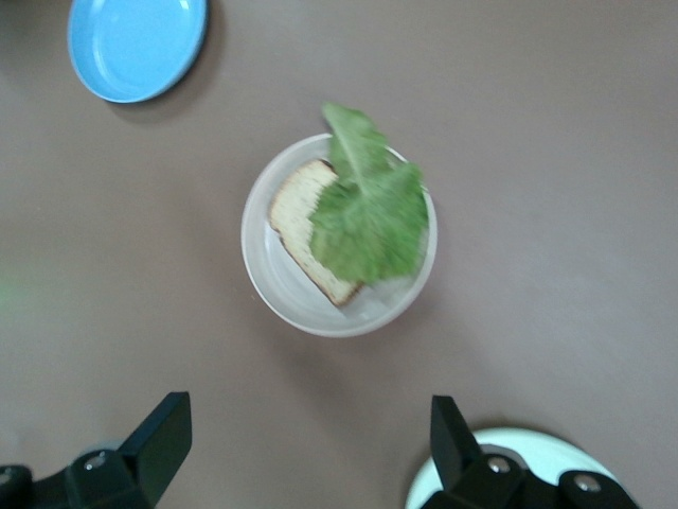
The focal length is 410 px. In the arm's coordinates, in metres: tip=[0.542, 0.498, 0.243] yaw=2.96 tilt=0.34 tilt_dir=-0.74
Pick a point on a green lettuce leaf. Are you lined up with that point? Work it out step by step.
Green lettuce leaf: at (371, 217)
Spot straight below the gripper: (402, 331)
Offset right in the image: about -0.015 m
Offset up in the image: about 0.103 m
Image right, in the arm's axes = (cos(yaw), sin(yaw)) = (cos(2.96), sin(2.96)) = (-0.984, 0.181)
Image up, in the arm's axes = (-sin(yaw), cos(yaw)) = (-0.181, -0.984)
Move = offset right * image right + offset up * image up = -0.015 * (-0.984, 0.181) + 0.103 * (-0.181, -0.984) = (-0.004, -0.104) m
New position = tip + move = (0.542, 0.498) + (-0.004, -0.104) = (0.538, 0.394) m
Length of the move = sqrt((-0.004)^2 + (-0.104)^2) = 0.104 m
Lined up (within 0.02 m)? 0.104 >= 0.02, so no
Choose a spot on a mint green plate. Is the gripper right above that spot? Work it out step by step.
Mint green plate: at (548, 453)
Spot straight below the gripper: (402, 331)
Offset right in the image: about 0.123 m
Offset up in the image: about -0.098 m
Image right, in the arm's axes = (cos(yaw), sin(yaw)) = (cos(2.96), sin(2.96)) = (-0.984, 0.181)
Image up, in the arm's axes = (-sin(yaw), cos(yaw)) = (-0.181, -0.984)
Move = offset right * image right + offset up * image up = 0.123 * (-0.984, 0.181) + (-0.098) * (-0.181, -0.984) = (-0.103, 0.119) m
New position = tip + move = (0.542, 0.498) + (-0.103, 0.119) = (0.439, 0.617) m
Length of the move = sqrt((-0.103)^2 + 0.119^2) = 0.157 m
Lined up (within 0.02 m)? 0.157 >= 0.02, so no
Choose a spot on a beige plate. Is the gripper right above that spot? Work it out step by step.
Beige plate: at (270, 286)
Spot straight below the gripper: (402, 331)
Offset right in the image: about -0.134 m
Offset up in the image: about 0.045 m
Image right, in the arm's axes = (cos(yaw), sin(yaw)) = (cos(2.96), sin(2.96)) = (-0.984, 0.181)
Image up, in the arm's axes = (-sin(yaw), cos(yaw)) = (-0.181, -0.984)
Move = offset right * image right + offset up * image up = -0.134 * (-0.984, 0.181) + 0.045 * (-0.181, -0.984) = (0.124, -0.069) m
New position = tip + move = (0.542, 0.498) + (0.124, -0.069) = (0.666, 0.429) m
Length of the move = sqrt(0.124^2 + (-0.069)^2) = 0.142 m
Lined up (within 0.02 m)? 0.142 >= 0.02, so no
